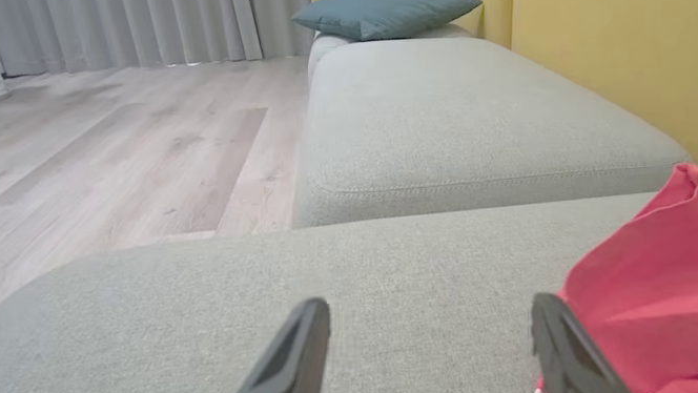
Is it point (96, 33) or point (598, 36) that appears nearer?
point (598, 36)

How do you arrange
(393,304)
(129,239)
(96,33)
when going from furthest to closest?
(96,33) > (129,239) > (393,304)

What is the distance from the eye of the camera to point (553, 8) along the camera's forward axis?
1.250 metres

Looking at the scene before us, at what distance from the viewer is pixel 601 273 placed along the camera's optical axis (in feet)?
0.674

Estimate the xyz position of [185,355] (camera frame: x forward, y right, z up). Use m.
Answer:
(0.320, -0.099, -0.098)

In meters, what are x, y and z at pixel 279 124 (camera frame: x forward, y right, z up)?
(2.195, -0.271, 0.283)

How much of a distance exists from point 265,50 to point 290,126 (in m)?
1.797

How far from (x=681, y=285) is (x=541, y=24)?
1.274 metres

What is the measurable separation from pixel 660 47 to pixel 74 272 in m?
0.864

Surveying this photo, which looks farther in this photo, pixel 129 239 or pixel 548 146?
pixel 129 239

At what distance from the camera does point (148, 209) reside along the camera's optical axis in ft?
4.953

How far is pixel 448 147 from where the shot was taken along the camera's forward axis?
69.2 centimetres

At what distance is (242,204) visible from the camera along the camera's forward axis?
1.484 m

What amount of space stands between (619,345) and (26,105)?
10.782 feet

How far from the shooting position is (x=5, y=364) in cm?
34.8

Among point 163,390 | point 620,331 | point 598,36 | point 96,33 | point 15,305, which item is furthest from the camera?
point 96,33

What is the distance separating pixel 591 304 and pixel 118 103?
9.564ft

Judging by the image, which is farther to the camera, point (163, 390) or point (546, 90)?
point (546, 90)

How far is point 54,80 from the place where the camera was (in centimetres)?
358.9

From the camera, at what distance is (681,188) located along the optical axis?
0.207 metres

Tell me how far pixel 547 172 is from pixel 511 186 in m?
0.052

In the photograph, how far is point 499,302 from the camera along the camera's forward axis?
0.319 metres

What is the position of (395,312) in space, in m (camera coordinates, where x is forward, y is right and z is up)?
(0.326, 0.030, -0.075)
